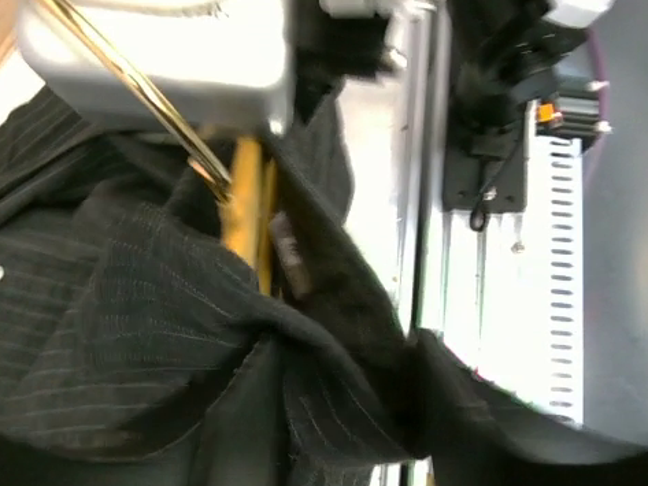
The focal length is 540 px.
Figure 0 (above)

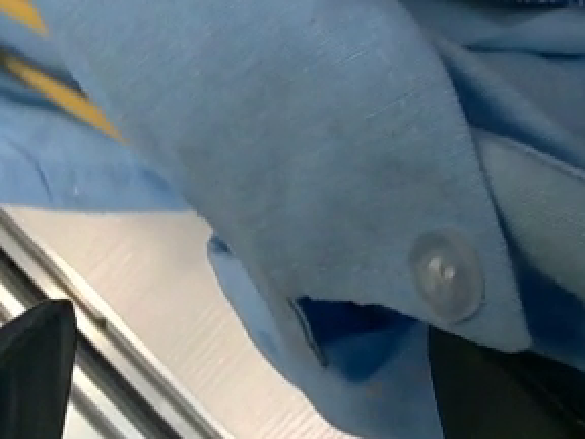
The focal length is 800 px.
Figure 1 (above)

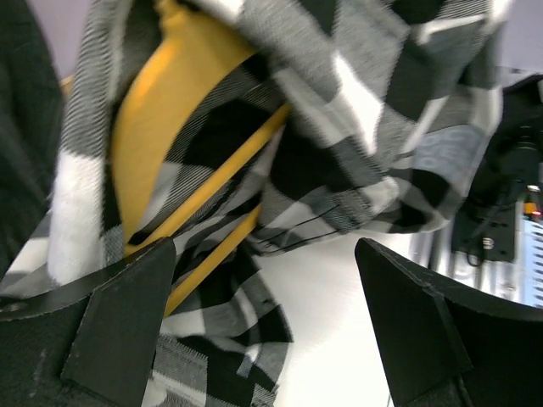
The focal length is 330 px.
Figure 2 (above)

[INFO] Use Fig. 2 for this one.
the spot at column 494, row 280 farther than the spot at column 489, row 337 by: 31.1 centimeters.
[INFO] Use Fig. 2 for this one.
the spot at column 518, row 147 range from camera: 32.5 centimeters.
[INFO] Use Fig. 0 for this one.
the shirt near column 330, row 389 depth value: 13.4 centimeters.
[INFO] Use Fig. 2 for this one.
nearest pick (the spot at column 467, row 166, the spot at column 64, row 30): The spot at column 467, row 166.
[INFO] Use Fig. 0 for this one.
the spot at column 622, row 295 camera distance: 41.7 centimeters.
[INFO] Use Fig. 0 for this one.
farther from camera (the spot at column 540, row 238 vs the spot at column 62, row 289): The spot at column 540, row 238.
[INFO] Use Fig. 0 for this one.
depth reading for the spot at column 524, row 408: 8.3 centimeters.
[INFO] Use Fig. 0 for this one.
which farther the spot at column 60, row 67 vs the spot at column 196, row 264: The spot at column 196, row 264.
